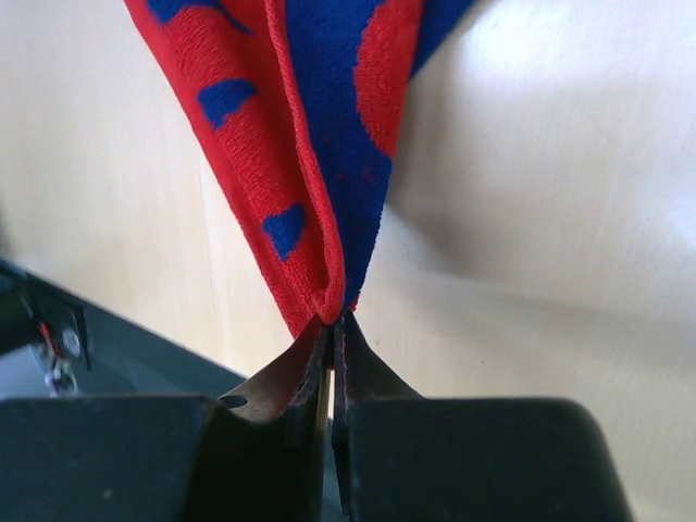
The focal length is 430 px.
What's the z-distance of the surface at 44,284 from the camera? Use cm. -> 43.3 cm, roughly.
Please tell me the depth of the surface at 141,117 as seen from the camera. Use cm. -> About 26.2 cm from the camera.
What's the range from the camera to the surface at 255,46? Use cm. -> It's about 17.7 cm away.
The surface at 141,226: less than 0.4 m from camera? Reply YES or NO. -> YES
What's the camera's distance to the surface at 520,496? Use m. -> I'd estimate 0.029 m.
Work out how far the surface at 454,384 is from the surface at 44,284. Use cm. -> Estimated: 43.1 cm.
